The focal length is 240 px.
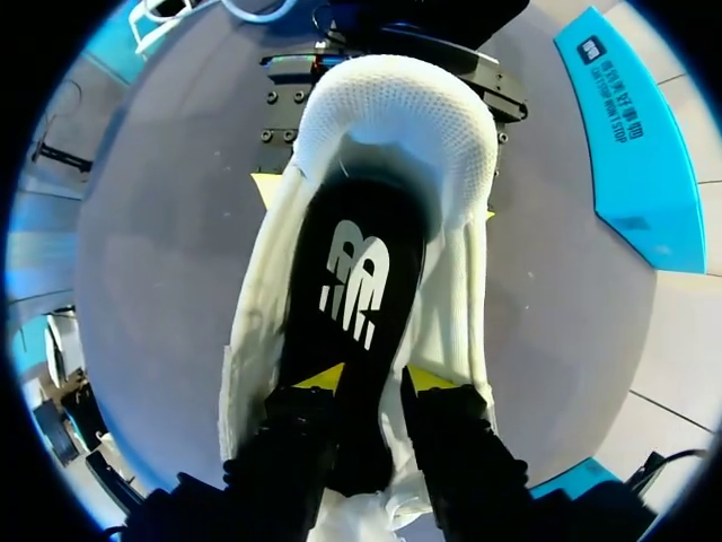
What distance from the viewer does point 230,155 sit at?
135mm

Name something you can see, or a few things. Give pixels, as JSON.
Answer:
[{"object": "teal shoebox", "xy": [626, 148]}, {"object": "black insole", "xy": [355, 294]}]

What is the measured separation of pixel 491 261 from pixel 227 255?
0.620ft

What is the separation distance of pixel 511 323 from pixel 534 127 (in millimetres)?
188

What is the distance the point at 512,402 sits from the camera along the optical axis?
0.575ft

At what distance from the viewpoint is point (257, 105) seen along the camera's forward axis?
0.437 feet

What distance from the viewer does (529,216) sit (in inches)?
6.38

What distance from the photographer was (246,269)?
0.470ft

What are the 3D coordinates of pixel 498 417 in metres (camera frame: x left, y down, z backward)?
(-0.114, 0.131, -0.175)

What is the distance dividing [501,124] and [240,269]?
179 millimetres

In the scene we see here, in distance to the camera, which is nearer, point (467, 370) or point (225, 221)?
point (467, 370)

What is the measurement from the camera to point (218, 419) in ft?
0.484

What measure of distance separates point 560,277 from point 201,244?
29.8cm

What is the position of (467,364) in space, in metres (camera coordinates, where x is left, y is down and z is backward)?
(-0.034, 0.033, -0.082)

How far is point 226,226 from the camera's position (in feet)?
0.457

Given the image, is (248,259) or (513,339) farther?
(513,339)

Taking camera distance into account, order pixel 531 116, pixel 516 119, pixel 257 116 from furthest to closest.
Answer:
pixel 531 116 > pixel 257 116 > pixel 516 119

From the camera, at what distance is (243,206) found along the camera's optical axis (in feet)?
0.458
